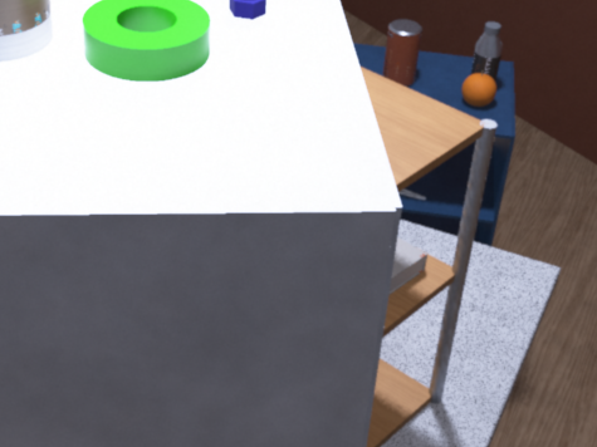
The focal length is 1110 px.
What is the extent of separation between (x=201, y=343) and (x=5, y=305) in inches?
3.62

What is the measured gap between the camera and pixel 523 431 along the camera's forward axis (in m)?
2.608

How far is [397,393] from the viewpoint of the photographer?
135.7 cm

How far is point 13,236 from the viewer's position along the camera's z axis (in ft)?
1.547

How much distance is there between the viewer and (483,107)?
2.197 metres

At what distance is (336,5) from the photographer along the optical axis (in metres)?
0.649

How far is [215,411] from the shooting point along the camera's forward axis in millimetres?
548

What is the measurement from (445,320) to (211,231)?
83.8 centimetres

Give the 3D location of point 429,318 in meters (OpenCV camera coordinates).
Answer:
(0.176, 0.128, 1.492)

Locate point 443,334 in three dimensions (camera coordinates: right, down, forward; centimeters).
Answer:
(16.9, 13.0, 129.8)

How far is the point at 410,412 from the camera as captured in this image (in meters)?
1.332

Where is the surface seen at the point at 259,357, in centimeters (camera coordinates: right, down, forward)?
(-1.9, 6.4, 52.9)

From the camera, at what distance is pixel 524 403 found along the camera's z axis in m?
2.682

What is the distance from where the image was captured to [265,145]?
0.522 m
